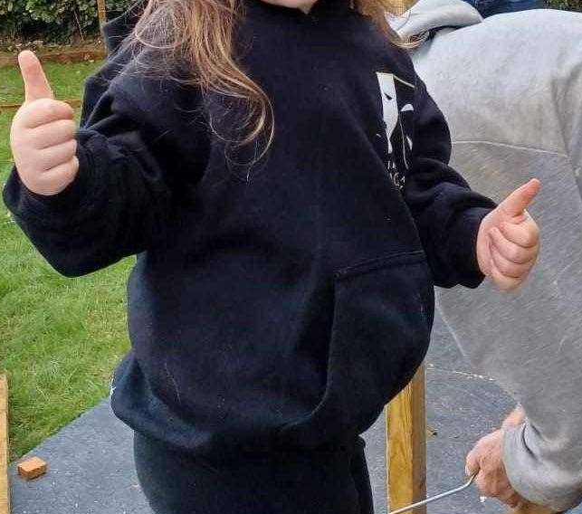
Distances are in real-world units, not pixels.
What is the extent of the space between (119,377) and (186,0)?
0.46 meters

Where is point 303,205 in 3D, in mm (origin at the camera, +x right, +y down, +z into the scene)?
(14, -55, 1421)

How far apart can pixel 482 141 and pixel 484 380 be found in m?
2.46

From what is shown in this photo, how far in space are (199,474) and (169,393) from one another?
10 centimetres

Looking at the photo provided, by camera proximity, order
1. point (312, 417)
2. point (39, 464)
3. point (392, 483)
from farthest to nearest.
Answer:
point (39, 464)
point (392, 483)
point (312, 417)

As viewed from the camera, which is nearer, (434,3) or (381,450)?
(434,3)

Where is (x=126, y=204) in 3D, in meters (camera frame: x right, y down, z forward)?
(-0.16, -0.05, 1.35)

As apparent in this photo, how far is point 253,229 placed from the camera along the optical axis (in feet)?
4.65

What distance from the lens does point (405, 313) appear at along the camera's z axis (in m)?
1.46

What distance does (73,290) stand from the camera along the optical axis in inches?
210

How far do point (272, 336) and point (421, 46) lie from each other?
1.43ft

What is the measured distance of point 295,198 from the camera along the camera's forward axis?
1421mm

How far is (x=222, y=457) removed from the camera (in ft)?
4.80

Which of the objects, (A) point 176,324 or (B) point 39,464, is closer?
(A) point 176,324

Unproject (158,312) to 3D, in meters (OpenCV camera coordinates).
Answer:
(-0.14, 0.06, 1.47)

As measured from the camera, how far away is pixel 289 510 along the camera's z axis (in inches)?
58.6

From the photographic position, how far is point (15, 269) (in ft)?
18.4

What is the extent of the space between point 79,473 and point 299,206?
87.1 inches

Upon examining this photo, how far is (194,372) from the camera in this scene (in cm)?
144

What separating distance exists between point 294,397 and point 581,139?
16.9 inches

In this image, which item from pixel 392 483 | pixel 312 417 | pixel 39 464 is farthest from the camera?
pixel 39 464

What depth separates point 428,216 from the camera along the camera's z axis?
59.3 inches

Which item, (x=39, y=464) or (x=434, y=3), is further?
(x=39, y=464)
